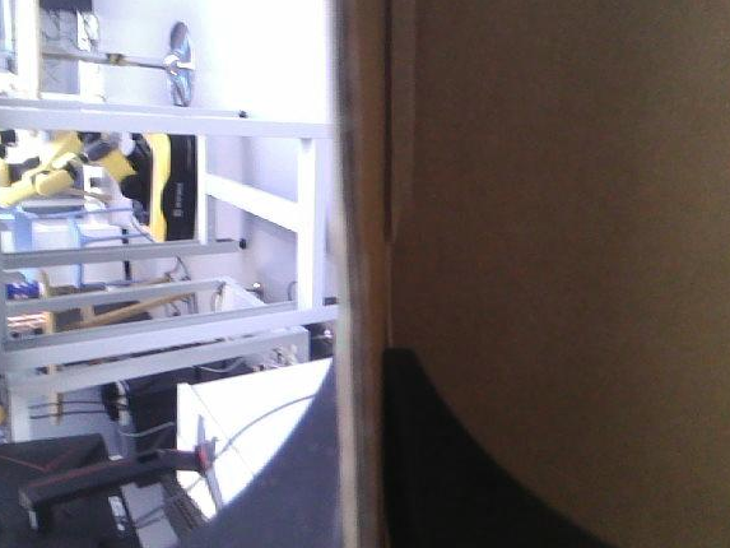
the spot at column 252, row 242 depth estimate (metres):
2.17
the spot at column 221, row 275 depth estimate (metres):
2.41
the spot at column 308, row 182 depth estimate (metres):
1.62
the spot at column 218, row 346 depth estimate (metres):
1.64
